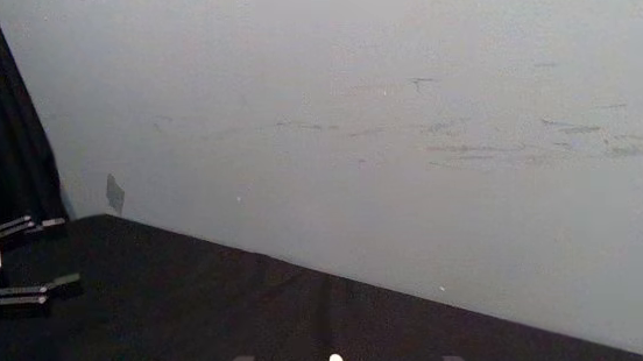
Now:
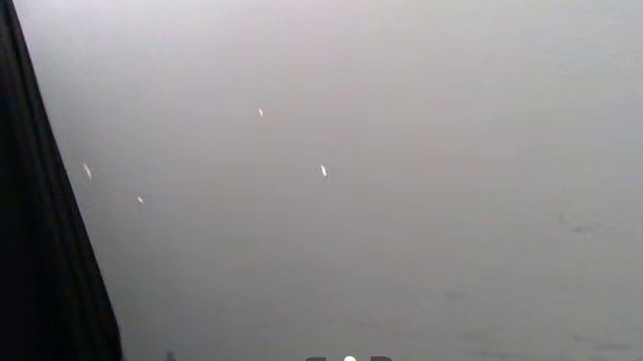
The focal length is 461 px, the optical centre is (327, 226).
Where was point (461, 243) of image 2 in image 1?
[435, 17]
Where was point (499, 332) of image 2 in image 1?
[463, 122]
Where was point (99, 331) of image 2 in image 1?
[31, 155]
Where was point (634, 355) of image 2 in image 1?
[601, 137]
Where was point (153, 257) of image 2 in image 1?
[85, 66]
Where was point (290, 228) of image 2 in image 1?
[241, 14]
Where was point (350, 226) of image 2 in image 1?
[309, 5]
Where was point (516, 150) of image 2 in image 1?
out of view
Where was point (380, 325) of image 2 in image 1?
[336, 124]
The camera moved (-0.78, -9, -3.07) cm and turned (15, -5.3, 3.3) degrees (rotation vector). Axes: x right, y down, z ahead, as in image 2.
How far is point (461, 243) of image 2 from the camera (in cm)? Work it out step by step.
Same point in image 1: (435, 17)
Lens distortion: small
With the camera's turn undone = (435, 17) rotated by (-15, 5.3, -3.3) degrees = (462, 140)
Shift in y = 140 − 243 = -103 px
Pixels from centre = 140 − 226 = -86 px
Depth = (focal length × move down − pixels from centre × move ahead) / shift = (461 × (-9) − (-86) × (-3.07)) / (-103) = (-4149 − 264.02) / (-103) = -4413.02 / (-103) = 42.8 cm
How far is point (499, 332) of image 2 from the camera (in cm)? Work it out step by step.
Same point in image 1: (463, 122)
Lens distortion: small
With the camera's turn undone = (463, 122) rotated by (-15, 5.3, -3.3) degrees = (504, 234)
Shift in y = 234 − 332 = -98 px
Pixels from centre = 234 − 226 = 8 px
Depth = (focal length × move down − pixels from centre × move ahead) / shift = (461 × (-9) − 8 × (-3.07)) / (-98) = (-4149 − (-24.56)) / (-98) = -4124.44 / (-98) = 42.1 cm
